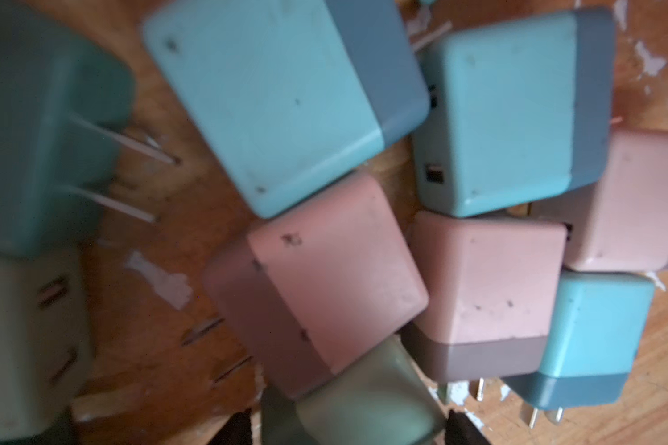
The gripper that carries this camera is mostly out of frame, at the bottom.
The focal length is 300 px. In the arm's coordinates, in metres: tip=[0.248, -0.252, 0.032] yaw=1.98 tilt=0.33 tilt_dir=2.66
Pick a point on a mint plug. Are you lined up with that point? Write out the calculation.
Mint plug: pixel (365, 401)
Where the gripper would land: (344, 426)
Offset right in the image: about 0.003 m
Offset up in the image: about 0.017 m
Image right, in the arm's axes = (cos(yaw), sin(yaw)) = (cos(1.98), sin(1.98)) = (-0.398, 0.917)
Image up, in the arm's axes = (-sin(yaw), cos(yaw)) = (-0.917, -0.398)
Move = offset right * image right + offset up * image up = 0.003 * (-0.398, 0.917) + 0.017 * (-0.917, -0.398) = (-0.017, -0.004) m
Target = tip + move = (0.248, -0.252) + (-0.017, -0.004) = (0.231, -0.256) m
Length of the move = sqrt((-0.017)^2 + (-0.004)^2) = 0.017 m
Lined up (within 0.02 m)? 0.017 < 0.02, so yes
